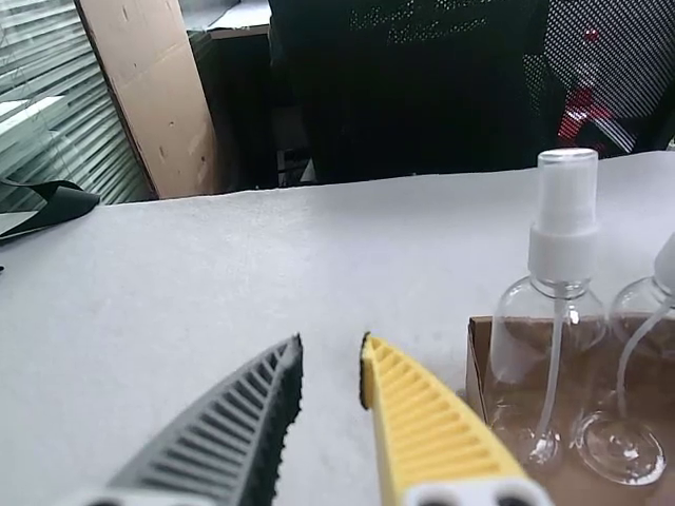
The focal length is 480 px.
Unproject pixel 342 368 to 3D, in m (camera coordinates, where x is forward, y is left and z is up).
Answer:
(0.282, -0.002, -0.068)

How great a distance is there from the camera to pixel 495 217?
39.2cm

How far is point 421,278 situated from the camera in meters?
0.340

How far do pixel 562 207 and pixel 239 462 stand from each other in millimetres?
126

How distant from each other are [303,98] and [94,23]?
22.28 inches

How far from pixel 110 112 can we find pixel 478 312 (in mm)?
877

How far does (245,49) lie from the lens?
160.8 centimetres

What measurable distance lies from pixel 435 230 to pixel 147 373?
237mm

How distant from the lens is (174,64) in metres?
1.178

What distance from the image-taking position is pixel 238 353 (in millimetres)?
301

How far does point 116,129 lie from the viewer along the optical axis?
0.929 meters

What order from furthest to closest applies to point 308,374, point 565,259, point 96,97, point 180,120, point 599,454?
point 180,120
point 96,97
point 308,374
point 599,454
point 565,259

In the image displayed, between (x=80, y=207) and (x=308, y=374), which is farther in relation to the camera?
(x=80, y=207)

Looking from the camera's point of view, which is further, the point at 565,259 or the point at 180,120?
the point at 180,120

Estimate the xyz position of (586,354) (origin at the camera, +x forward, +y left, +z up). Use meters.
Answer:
(0.181, -0.094, -0.038)

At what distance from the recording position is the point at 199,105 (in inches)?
51.84

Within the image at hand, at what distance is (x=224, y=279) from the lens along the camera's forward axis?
1.200 feet

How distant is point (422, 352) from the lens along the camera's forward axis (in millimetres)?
285

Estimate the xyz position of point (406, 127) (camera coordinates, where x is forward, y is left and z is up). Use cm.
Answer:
(53.6, -7.7, 14.3)

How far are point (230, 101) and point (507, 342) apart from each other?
5.148 feet

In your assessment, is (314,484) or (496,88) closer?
(314,484)

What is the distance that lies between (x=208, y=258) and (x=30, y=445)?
0.577ft

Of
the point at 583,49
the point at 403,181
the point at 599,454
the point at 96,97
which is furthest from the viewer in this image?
the point at 96,97
